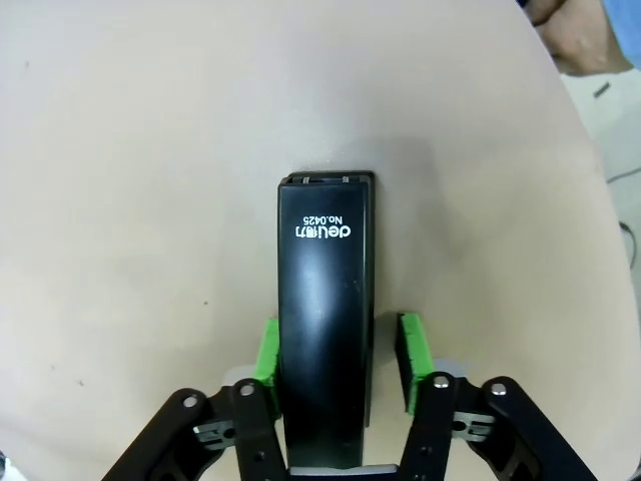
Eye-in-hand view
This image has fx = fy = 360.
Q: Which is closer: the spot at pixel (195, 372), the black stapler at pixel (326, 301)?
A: That's the black stapler at pixel (326, 301).
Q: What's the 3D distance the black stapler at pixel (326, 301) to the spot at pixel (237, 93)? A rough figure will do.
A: They're about 0.09 m apart.
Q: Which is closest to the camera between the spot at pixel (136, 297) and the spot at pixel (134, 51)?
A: The spot at pixel (134, 51) is nearer.
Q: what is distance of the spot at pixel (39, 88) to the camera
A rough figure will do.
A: Somewhere near 0.14 m.
